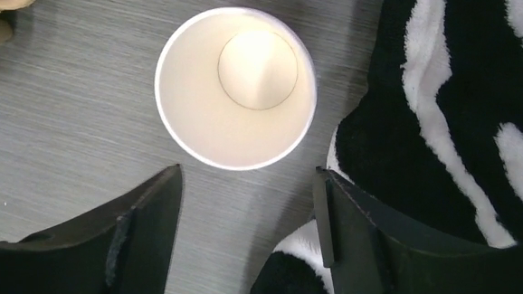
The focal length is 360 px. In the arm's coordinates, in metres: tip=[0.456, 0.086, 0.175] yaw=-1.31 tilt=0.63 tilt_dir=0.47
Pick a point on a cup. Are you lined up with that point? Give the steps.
Cup: pixel (236, 88)
Where the gripper would land if lowered straight down: (273, 120)
Offset right in the image ≈ -0.031 m
Offset up in the image ≈ 0.018 m
Image right, in the arm's axes = (cos(yaw), sin(yaw)) = (cos(-1.31), sin(-1.31)) = (0.258, -0.966)
Image up, in the arm's axes = (-sin(yaw), cos(yaw)) = (0.966, 0.258)
Move = offset right × image right + offset up × image up = -0.031 × (0.258, -0.966) + 0.018 × (0.966, 0.258) = (0.009, 0.035) m
New position = tip + move = (0.456, 0.086) + (0.009, 0.035) = (0.465, 0.121) m
Length of the move = √(0.009² + 0.035²) = 0.036 m
Lined up (within 0.02 m)? 0.036 ≥ 0.02, so no
